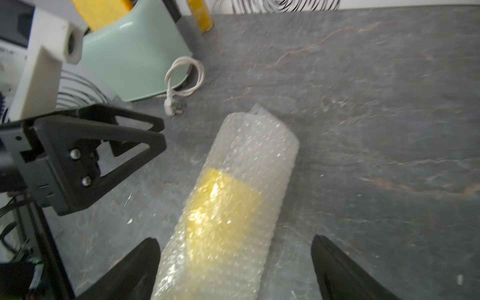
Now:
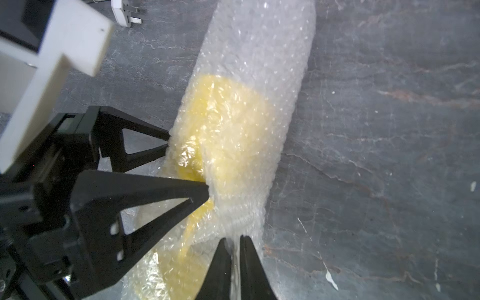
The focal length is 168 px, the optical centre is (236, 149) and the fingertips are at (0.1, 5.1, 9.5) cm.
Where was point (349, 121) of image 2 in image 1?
[335, 202]
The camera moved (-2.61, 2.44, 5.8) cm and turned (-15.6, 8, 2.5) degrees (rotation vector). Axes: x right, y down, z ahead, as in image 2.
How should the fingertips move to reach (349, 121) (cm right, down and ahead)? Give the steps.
Same point in image 1: (335, 202)
Lens distortion: small
Corrected for the turn = (335, 202) rotated by (15.6, -8, -2.5) degrees = (303, 149)
Shift in x = 303 - 349 = -46 px
Pixels from centre = 303 - 236 = 67 px
Depth = (focal length · move right - pixels from centre · move ahead) / shift = (168 · (-2.61) - 67 · 5.8) / (-46) = (-438.48 - 388.6) / (-46) = -827.08 / (-46) = 18.0 cm
Right of the camera ≈ 12.1 cm
Down from the camera ≈ -2.8 cm
Offset = (right, down, depth) - fingertips = (12.1, -2.8, 18.0) - (0.1, 5.1, 9.5) = (12.0, -7.9, 8.5) cm
Would closing now pinch that exact spot? no
